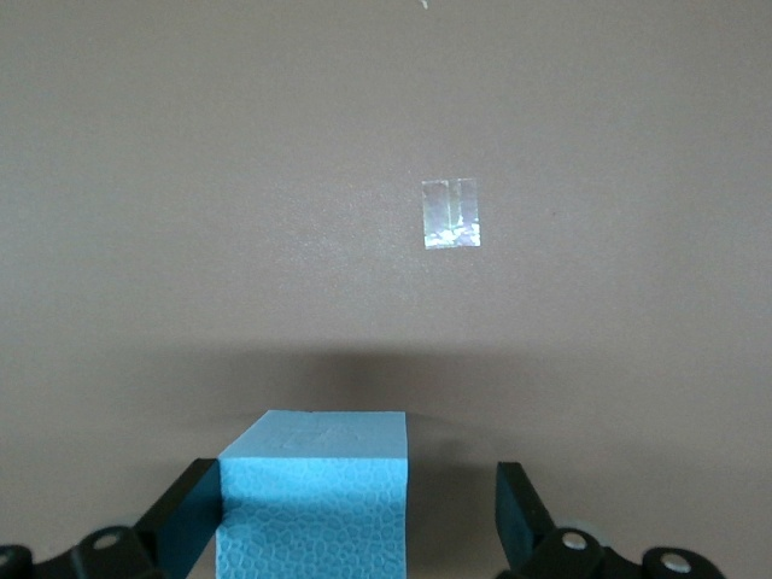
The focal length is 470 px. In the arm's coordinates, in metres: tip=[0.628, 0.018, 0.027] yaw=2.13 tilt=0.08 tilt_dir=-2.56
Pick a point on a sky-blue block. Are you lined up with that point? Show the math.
Sky-blue block: at (315, 481)
Spot straight below the gripper: (360, 471)
Offset right in the picture: about -0.013 m
Offset up in the picture: about 0.004 m
Picture right, in the arm's axes = (cos(yaw), sin(yaw)) = (cos(2.13), sin(2.13)) = (-0.531, 0.848)
Picture up, in the arm's axes = (-sin(yaw), cos(yaw)) = (-0.848, -0.531)
Move = offset right * picture right + offset up * picture up = -0.013 * (-0.531, 0.848) + 0.004 * (-0.848, -0.531) = (0.004, -0.013) m
New position = tip + move = (0.628, 0.018) + (0.004, -0.013) = (0.632, 0.005) m
Distance to move = sqrt(0.004^2 + (-0.013)^2) = 0.014 m
Lined up (within 0.02 m)? 0.014 < 0.02, so yes
